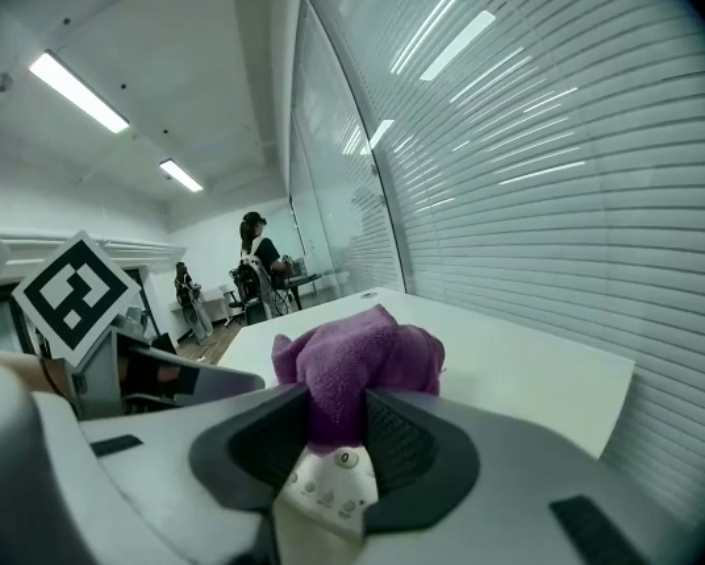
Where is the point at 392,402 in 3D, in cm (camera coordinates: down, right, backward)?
(5.1, 1.8, -7.8)

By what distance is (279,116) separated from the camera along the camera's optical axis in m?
2.140

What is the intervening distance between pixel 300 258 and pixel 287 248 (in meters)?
2.284

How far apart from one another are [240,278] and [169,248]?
3256 millimetres

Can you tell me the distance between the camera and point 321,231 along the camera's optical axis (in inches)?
69.56

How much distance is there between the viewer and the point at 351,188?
2.888 ft

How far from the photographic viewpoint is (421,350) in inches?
4.36

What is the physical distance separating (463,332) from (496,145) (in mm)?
341

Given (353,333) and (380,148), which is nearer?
(353,333)

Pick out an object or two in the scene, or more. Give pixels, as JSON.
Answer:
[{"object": "keypad", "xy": [325, 476]}]

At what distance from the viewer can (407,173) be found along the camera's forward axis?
1.702ft

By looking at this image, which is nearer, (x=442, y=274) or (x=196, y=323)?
(x=442, y=274)

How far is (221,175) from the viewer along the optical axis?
3.721 m

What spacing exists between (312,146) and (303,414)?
161.0 centimetres

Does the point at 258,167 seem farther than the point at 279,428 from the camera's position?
Yes

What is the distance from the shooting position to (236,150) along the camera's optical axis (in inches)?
122.79

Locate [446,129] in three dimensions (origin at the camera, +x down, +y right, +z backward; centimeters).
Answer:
(-32.2, 20.5, -34.6)

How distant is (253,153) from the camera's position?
3443 mm
